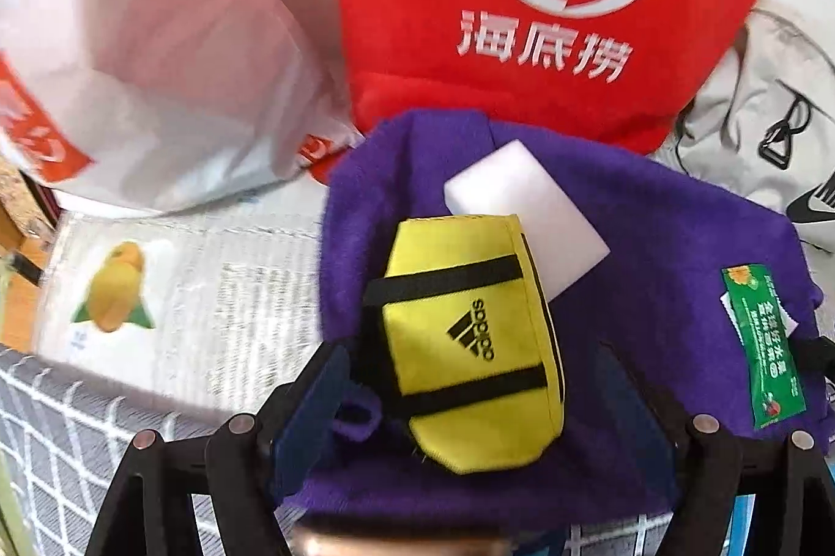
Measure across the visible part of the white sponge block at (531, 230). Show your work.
Physical span ≈ 7.9 cm
Edges: (475, 164), (575, 282)
Apparent span = √((575 - 475)² + (282 - 164)²) = 155 px
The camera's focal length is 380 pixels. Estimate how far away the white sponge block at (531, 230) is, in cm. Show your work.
Distance from the camera = focal length × physical span / apparent span = 380 × 7.9 / 155 = 19.4 cm
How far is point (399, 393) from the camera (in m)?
0.14
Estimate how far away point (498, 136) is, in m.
0.22
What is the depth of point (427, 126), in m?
0.21
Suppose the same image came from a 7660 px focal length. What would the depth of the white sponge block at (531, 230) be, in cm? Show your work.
Distance from the camera = focal length × physical span / apparent span = 7660 × 7.9 / 155 = 390.4 cm
